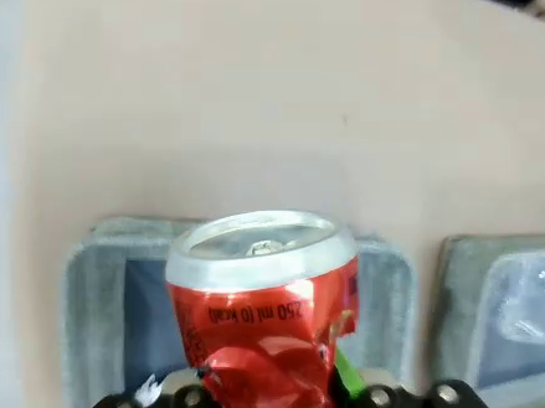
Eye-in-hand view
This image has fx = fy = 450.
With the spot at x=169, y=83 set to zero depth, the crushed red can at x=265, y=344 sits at -28.9 cm.
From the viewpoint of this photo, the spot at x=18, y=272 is 37.2 cm away.
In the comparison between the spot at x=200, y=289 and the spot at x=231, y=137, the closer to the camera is the spot at x=200, y=289.
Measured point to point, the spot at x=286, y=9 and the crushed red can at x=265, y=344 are 38.2 cm apart.
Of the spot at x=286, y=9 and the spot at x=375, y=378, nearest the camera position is the spot at x=375, y=378.
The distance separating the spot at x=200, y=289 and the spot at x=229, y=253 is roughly 1.1 cm.
